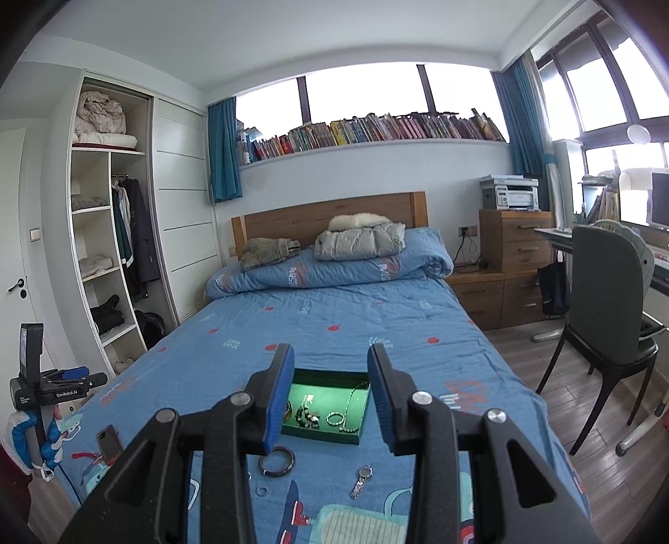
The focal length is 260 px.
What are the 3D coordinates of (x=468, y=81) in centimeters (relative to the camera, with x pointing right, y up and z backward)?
(124.9, 181.4, -153.4)

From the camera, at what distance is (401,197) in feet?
5.873

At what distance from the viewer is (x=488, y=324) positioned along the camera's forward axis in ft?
5.244

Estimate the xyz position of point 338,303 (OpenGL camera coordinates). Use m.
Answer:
(0.038, -0.105, -1.260)

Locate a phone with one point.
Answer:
(109, 440)

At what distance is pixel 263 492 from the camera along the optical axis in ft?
1.106

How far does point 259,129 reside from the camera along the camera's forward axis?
2.007m

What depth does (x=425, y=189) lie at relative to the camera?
1788mm

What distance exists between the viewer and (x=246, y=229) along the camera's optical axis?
2.052m

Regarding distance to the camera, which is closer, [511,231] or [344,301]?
[344,301]

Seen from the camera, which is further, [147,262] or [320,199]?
[320,199]

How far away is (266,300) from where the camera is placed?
1449 millimetres

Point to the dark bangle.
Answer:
(277, 461)

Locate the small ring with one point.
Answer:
[261, 491]

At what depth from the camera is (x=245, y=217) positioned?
6.673ft

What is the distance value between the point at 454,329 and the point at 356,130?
5.433 feet

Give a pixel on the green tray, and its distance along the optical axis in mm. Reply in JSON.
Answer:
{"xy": [321, 435], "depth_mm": 457}

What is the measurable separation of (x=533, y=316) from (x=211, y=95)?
11.243ft

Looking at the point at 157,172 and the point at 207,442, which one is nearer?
the point at 207,442

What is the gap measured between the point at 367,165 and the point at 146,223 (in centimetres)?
166.6

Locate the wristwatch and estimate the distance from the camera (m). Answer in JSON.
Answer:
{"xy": [362, 481], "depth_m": 0.350}

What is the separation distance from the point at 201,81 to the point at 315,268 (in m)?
2.032
